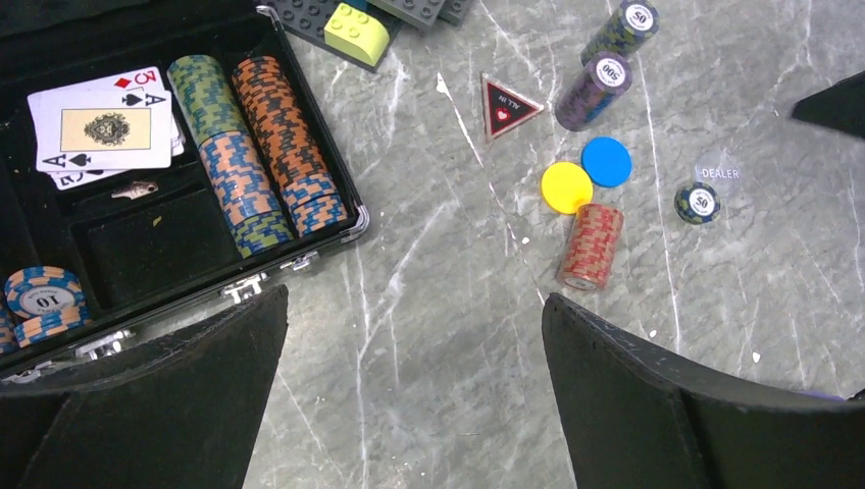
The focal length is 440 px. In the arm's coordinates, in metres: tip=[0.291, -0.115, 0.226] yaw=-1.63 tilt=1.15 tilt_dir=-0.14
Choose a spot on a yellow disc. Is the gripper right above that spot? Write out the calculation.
Yellow disc: at (566, 183)
Going straight down, the gripper lands at: (378, 336)
Error right in the image ≈ 0.166 m
Error up in the image ≈ 0.139 m
Image right, in the arm's axes = (cos(yaw), sin(yaw)) = (cos(-1.63), sin(-1.63)) = (-0.059, -0.998)
Image up, in the arm's axes = (-sin(yaw), cos(yaw)) = (0.998, -0.059)
Move = error right * image right + error up * image up = 0.166 * (-0.059, -0.998) + 0.139 * (0.998, -0.059) = (0.129, -0.174) m
Target = tip + move = (0.291, -0.115) + (0.129, -0.174) = (0.420, -0.289) m
Length of the move = sqrt(0.129^2 + (-0.174)^2) = 0.217 m
Lined up (within 0.02 m)? 0.217 >= 0.02, so no
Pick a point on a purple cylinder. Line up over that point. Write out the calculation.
Purple cylinder: at (605, 78)
Going straight down, the gripper lands at: (378, 336)
Error right in the image ≈ 0.174 m
Error up in the image ≈ 0.207 m
Image right, in the arm's axes = (cos(yaw), sin(yaw)) = (cos(-1.63), sin(-1.63)) = (-0.059, -0.998)
Image up, in the arm's axes = (-sin(yaw), cos(yaw)) = (0.998, -0.059)
Move = error right * image right + error up * image up = 0.174 * (-0.059, -0.998) + 0.207 * (0.998, -0.059) = (0.196, -0.186) m
Target = tip + move = (0.291, -0.115) + (0.196, -0.186) = (0.487, -0.301) m
Length of the move = sqrt(0.196^2 + (-0.186)^2) = 0.270 m
Already lined up (within 0.02 m)? 0.270 >= 0.02, so no
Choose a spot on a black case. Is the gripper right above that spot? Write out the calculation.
Black case: at (148, 267)
Going straight down, the gripper lands at: (378, 336)
Error right in the image ≈ -0.174 m
Error up in the image ≈ 0.046 m
Image right, in the arm's axes = (cos(yaw), sin(yaw)) = (cos(-1.63), sin(-1.63)) = (-0.059, -0.998)
Image up, in the arm's axes = (-sin(yaw), cos(yaw)) = (0.998, -0.059)
Move = error right * image right + error up * image up = -0.174 * (-0.059, -0.998) + 0.046 * (0.998, -0.059) = (0.056, 0.171) m
Target = tip + move = (0.291, -0.115) + (0.056, 0.171) = (0.347, 0.056) m
Length of the move = sqrt(0.056^2 + 0.171^2) = 0.180 m
Lined up (within 0.02 m)? 0.180 >= 0.02, so no
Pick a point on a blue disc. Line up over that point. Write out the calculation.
Blue disc: at (605, 153)
Going straight down, the gripper lands at: (378, 336)
Error right in the image ≈ 0.207 m
Error up in the image ≈ 0.173 m
Image right, in the arm's axes = (cos(yaw), sin(yaw)) = (cos(-1.63), sin(-1.63)) = (-0.059, -0.998)
Image up, in the arm's axes = (-sin(yaw), cos(yaw)) = (0.998, -0.059)
Move = error right * image right + error up * image up = 0.207 * (-0.059, -0.998) + 0.173 * (0.998, -0.059) = (0.160, -0.217) m
Target = tip + move = (0.291, -0.115) + (0.160, -0.217) = (0.451, -0.332) m
Length of the move = sqrt(0.160^2 + (-0.217)^2) = 0.270 m
Already lined up (within 0.02 m)? 0.270 >= 0.02, so no
